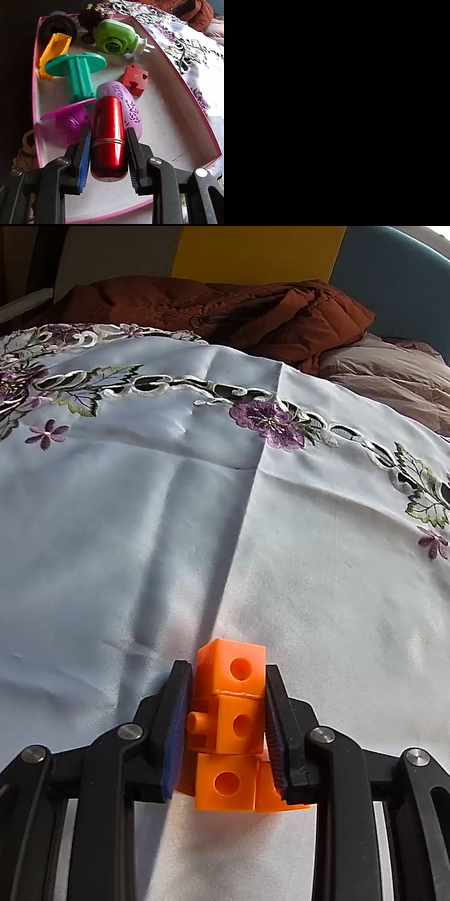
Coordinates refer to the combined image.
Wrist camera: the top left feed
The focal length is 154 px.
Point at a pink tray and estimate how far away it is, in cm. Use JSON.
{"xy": [166, 116], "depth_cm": 19.2}
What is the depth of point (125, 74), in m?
0.201
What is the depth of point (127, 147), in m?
0.099
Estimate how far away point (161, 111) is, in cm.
19.5
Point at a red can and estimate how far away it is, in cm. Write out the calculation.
Location: (109, 136)
Opposite edges: (91, 139), (126, 138)
Size in pixels = sqrt((126 - 91)**2 + (139 - 138)**2) = 35 px
True size ~ 2.4 cm
Depth = focal length * true size / size in pixels = 154 * 2.4 / 35 = 10.6 cm
